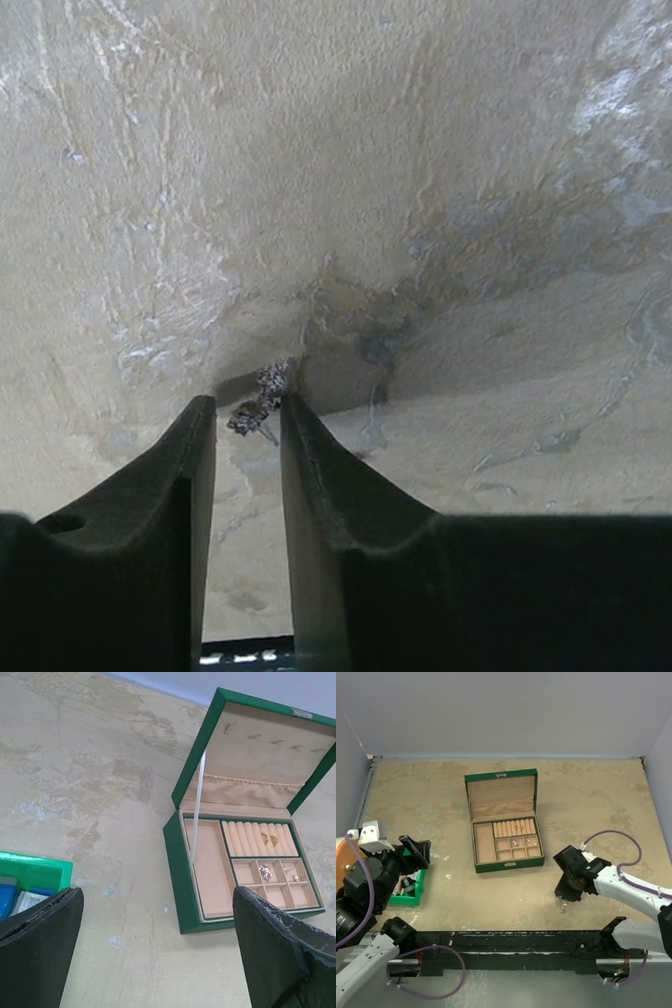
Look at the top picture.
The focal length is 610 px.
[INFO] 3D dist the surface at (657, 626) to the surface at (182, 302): 11.6 centimetres
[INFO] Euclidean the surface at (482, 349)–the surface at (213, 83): 7.8 centimetres
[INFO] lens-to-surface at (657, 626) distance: 3.3 centimetres
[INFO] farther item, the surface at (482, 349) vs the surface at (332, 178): The surface at (482, 349)
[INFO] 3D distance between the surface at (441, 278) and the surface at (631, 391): 5.0 centimetres
